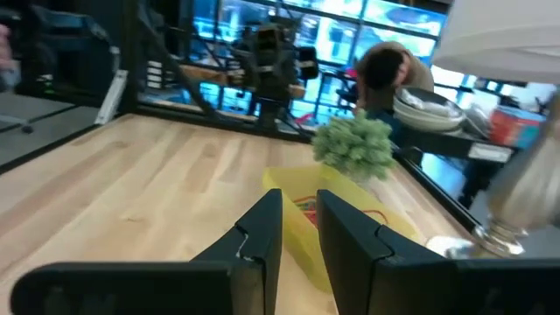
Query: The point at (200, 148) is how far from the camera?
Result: about 0.612 m
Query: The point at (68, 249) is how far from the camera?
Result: about 0.295 m
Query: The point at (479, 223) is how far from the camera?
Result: about 0.477 m
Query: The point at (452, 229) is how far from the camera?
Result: about 0.481 m
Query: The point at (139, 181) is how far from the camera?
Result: about 0.443 m
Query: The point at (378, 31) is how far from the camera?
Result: about 4.429 m
